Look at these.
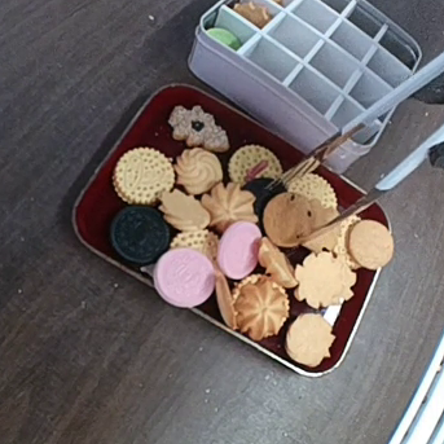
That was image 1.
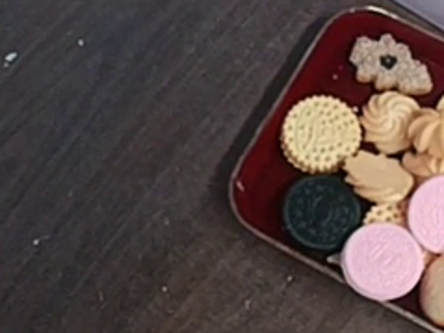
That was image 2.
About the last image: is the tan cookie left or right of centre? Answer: right
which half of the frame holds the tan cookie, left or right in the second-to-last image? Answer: left
